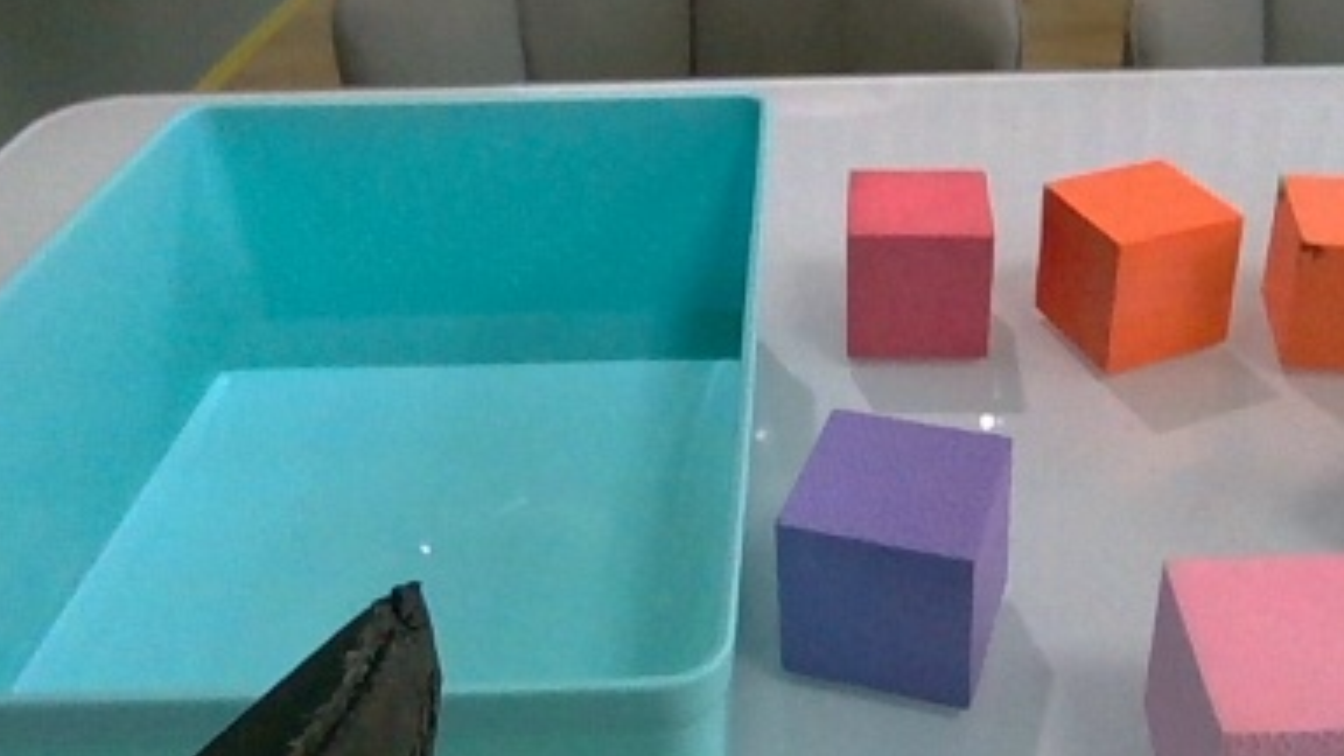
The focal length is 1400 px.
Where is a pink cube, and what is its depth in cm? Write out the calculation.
Location: (922, 225)
Edges: (920, 173), (920, 358)
Size in pixels = 358 − 173 = 185 px
True size ≈ 7.6 cm
Distance from the camera = focal length × true size / size in pixels = 1400 × 7.6 / 185 = 57.5 cm
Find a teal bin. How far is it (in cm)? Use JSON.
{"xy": [344, 348], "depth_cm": 58.9}
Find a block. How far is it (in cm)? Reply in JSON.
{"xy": [1296, 694], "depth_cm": 33.8}
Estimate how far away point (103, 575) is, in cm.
46.9
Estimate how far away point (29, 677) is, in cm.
42.5
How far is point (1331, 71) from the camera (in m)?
0.850
